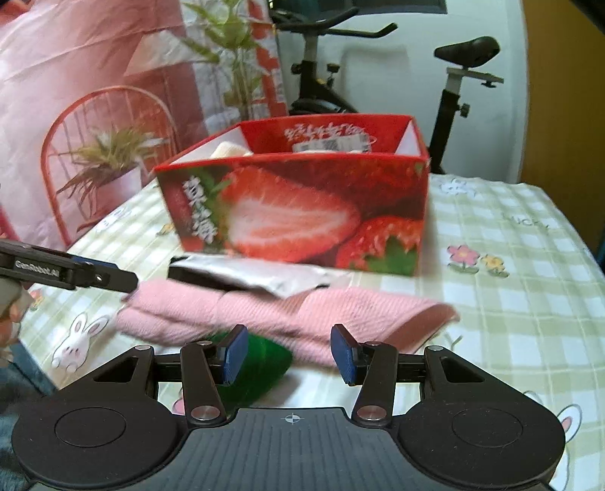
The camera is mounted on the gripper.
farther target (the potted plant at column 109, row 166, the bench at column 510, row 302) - The potted plant
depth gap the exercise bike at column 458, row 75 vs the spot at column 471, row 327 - 0.443 metres
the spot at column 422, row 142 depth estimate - 0.246 metres
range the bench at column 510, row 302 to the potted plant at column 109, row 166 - 0.854 metres
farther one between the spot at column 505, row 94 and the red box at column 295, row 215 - The spot at column 505, row 94
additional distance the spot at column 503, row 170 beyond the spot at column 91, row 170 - 0.379 metres
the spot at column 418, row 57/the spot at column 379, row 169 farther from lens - The spot at column 418, row 57
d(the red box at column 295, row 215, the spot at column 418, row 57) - 1.187 metres
